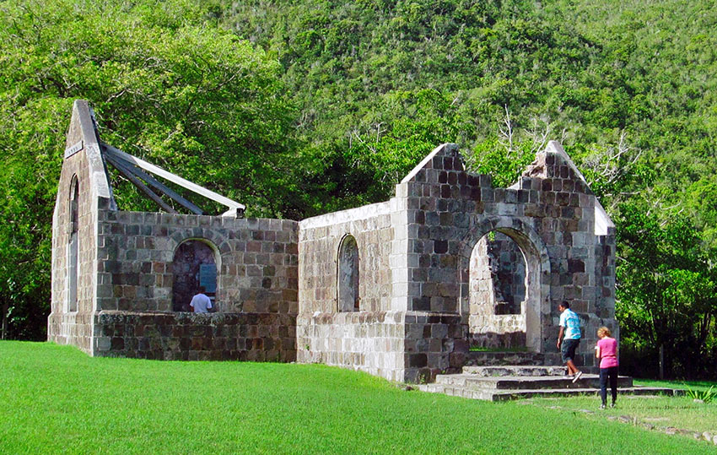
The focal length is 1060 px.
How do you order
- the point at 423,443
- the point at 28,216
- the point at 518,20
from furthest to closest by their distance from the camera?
1. the point at 518,20
2. the point at 28,216
3. the point at 423,443

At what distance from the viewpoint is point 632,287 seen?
2833cm

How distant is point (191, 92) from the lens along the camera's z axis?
30406mm

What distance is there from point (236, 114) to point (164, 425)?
21.1 meters

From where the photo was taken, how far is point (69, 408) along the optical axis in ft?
43.8

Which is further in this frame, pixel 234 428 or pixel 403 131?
pixel 403 131

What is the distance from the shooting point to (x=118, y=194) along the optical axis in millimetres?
27625

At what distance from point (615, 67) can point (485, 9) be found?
980 cm

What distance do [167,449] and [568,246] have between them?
11.3 m

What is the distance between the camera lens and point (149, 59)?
101ft

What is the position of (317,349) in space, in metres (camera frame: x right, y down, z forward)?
(-0.86, 2.58, 22.27)

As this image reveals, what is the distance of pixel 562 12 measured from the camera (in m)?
66.3

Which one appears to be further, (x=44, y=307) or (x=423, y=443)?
(x=44, y=307)

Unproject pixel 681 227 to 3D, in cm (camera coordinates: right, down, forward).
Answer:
(855, 0, 2794)

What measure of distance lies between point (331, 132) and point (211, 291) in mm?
20932

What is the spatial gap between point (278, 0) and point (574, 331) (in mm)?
49097

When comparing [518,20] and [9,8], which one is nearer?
[9,8]

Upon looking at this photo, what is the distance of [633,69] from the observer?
184 feet

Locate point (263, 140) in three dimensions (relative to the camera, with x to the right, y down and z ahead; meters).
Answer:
(-3.03, -2.78, 33.81)

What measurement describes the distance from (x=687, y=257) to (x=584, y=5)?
43561 millimetres

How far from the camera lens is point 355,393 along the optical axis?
54.8ft

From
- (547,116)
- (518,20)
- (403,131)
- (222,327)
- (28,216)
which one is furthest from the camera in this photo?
(518,20)

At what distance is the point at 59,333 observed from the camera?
933 inches
